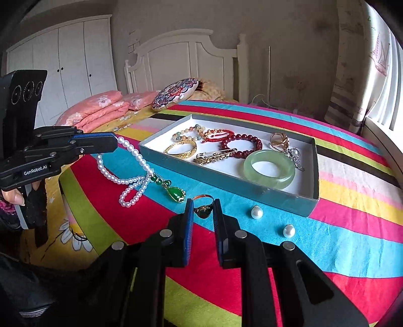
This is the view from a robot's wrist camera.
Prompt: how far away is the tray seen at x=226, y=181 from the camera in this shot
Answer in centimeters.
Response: Somewhere near 19.2 cm.

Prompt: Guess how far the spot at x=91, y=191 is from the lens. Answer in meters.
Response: I'd estimate 0.221 m.

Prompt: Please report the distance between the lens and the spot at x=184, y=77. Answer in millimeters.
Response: Looks like 1267 mm.

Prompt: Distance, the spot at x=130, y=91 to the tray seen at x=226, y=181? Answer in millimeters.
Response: Straight line: 2124 mm.

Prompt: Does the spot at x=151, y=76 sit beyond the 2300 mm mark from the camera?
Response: Nope

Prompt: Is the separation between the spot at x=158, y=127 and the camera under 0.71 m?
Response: Yep

